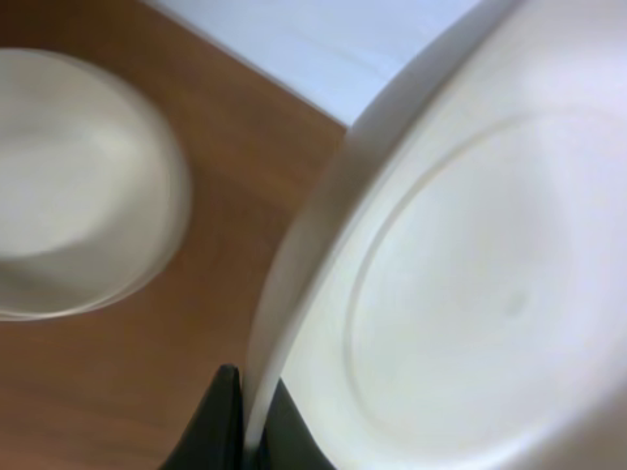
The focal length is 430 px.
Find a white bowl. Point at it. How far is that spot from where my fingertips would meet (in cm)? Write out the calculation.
Where the fingertips would meet: at (246, 386), depth ≈ 9.5 cm
White bowl: at (16, 189), depth ≈ 33.6 cm
Forward = object depth - fingertip depth = 33.6 - 9.5 = 24.1 cm
Right of the fingertips ≈ -18.6 cm
Down from the fingertips ≈ -7.0 cm
Straight-line distance = sqrt(forward^2 + right^2 + down^2) = sqrt(24.1^2 + (-18.6)^2 + (-7.0)^2) = 31.2 cm
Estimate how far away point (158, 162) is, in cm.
37.6
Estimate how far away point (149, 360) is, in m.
0.350
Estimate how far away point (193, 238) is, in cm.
40.1
